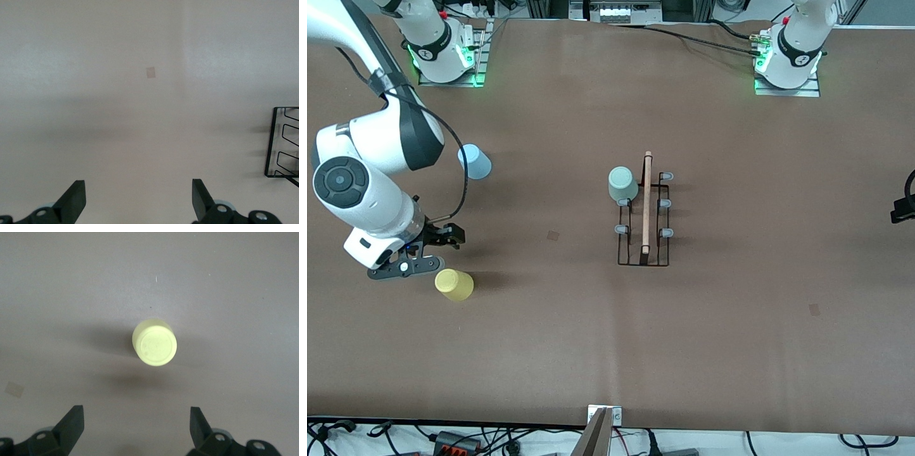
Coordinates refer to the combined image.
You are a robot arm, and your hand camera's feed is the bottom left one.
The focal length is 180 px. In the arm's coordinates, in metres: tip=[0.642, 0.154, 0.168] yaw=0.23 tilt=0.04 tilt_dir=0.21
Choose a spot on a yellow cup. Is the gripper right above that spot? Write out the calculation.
Yellow cup: at (155, 342)
Spot straight below the gripper: (139, 366)
Offset right in the image ≈ 0.023 m
Offset up in the image ≈ 0.052 m
Image right, in the arm's axes = (cos(yaw), sin(yaw)) = (cos(0.23), sin(0.23)) = (0.974, 0.228)
Image up, in the arm's axes = (-sin(yaw), cos(yaw)) = (-0.228, 0.974)
Move = offset right × image right + offset up × image up = 0.023 × (0.974, 0.228) + 0.052 × (-0.228, 0.974) = (0.011, 0.056) m
Goal = tip + move = (0.642, 0.154) + (0.011, 0.056) = (0.653, 0.210) m
Distance to move = √(0.011² + 0.056²) = 0.057 m
Lined up (within 0.02 m)? 0.057 ≥ 0.02, so no
